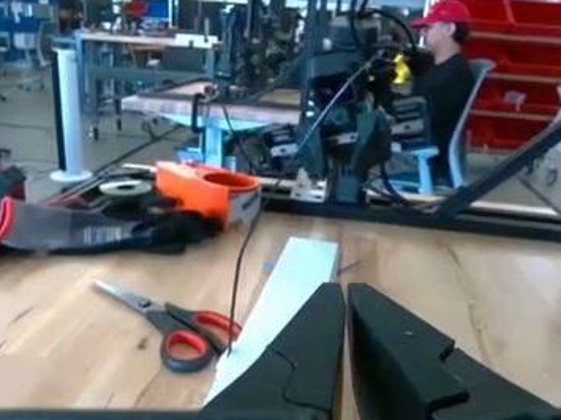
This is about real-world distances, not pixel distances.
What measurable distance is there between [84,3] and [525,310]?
179.83 inches

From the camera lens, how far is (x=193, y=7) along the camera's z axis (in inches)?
154.47

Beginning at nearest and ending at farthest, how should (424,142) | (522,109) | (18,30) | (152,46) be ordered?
(424,142)
(152,46)
(522,109)
(18,30)

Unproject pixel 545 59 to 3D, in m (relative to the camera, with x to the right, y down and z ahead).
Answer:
(1.884, -1.070, 3.551)

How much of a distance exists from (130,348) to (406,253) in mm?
364

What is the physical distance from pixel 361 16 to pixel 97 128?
3.586 metres

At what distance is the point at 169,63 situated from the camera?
11.063ft

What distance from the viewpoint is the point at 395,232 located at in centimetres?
70.8

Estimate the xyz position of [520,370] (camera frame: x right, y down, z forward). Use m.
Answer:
(0.201, 0.134, 0.416)

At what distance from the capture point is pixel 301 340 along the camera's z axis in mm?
75

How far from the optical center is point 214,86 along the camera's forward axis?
7.720ft

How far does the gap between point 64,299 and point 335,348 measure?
1.533 feet

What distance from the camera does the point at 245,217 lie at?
2.280ft

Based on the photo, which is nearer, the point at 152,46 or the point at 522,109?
the point at 152,46

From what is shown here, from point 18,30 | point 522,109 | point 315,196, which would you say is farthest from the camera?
point 18,30

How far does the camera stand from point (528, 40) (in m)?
3.413

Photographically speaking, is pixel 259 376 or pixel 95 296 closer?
pixel 259 376

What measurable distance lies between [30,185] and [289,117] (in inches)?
78.18

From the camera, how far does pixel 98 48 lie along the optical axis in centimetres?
353.8

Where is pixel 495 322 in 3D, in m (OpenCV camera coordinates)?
(0.210, 0.110, 0.488)

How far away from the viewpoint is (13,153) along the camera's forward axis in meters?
3.533

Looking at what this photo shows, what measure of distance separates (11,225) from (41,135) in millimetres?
3799

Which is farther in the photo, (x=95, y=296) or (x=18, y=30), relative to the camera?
(x=18, y=30)
